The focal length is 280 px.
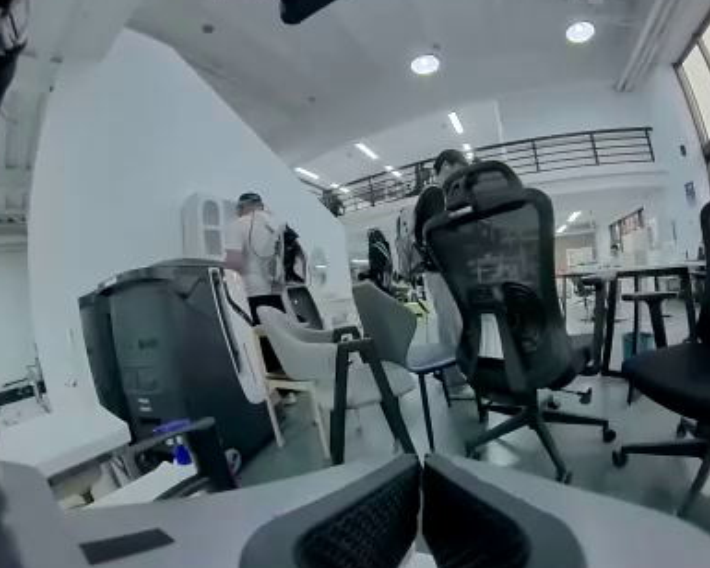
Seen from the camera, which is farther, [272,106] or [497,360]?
[272,106]

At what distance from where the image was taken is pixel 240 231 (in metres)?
2.004

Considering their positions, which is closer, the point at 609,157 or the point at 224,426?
the point at 224,426

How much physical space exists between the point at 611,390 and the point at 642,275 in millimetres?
717

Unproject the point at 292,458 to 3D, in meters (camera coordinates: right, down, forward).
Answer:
(-0.350, 0.856, 1.263)

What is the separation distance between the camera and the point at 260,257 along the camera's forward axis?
2037mm

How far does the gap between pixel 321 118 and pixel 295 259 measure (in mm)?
5602

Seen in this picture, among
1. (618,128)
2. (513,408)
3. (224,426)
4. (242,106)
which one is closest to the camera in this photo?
(513,408)

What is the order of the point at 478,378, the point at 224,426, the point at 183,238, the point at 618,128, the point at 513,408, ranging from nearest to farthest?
the point at 478,378, the point at 513,408, the point at 224,426, the point at 183,238, the point at 618,128

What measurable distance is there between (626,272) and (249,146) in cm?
397.8

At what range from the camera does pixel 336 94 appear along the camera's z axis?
230.15 inches

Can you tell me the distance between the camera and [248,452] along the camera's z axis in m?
1.283

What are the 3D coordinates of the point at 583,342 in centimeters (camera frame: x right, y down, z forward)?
(82.0, 19.6, 77.8)

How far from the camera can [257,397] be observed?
56.87 inches

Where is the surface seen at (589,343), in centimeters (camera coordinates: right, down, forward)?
(83.4, 20.1, 76.2)

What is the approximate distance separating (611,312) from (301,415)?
6.916 feet

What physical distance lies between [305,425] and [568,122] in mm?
6575

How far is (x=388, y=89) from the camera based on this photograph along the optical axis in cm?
553.1

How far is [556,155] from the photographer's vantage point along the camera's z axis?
4346 millimetres

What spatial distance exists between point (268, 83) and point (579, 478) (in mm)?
7449

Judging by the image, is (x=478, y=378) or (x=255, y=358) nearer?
(x=478, y=378)

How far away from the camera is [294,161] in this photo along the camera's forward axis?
24.574ft

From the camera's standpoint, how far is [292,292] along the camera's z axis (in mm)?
2243
